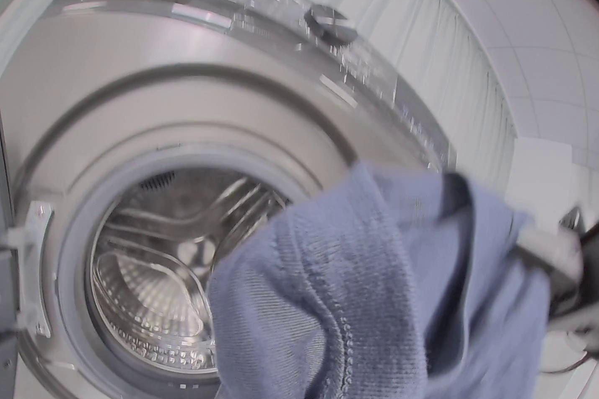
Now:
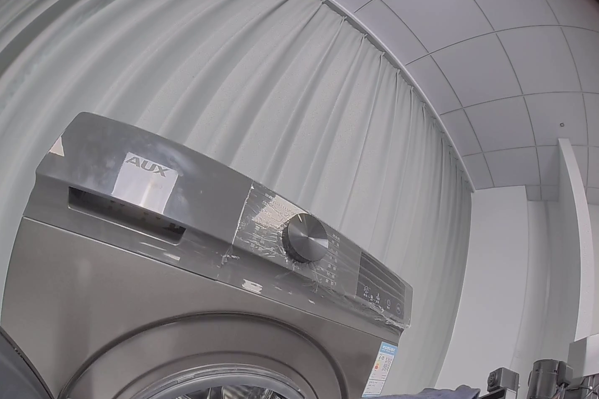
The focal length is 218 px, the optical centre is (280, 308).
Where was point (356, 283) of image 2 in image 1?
[393, 97]
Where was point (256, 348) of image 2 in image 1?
[268, 129]
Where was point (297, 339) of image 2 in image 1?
[321, 134]
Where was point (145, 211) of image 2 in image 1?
out of view
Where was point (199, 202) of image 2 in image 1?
out of view
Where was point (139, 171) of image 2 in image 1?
out of view
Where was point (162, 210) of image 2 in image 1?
out of view
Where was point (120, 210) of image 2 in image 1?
out of view
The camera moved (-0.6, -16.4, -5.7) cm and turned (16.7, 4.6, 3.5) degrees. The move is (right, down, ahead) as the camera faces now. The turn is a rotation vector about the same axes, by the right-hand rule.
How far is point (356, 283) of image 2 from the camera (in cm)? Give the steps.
Same point in image 1: (393, 97)
Lens distortion: too large to triangulate
Estimated depth: about 31.0 cm
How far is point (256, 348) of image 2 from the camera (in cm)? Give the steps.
Same point in image 1: (268, 129)
Lens distortion: too large to triangulate
Estimated depth: about 26.9 cm
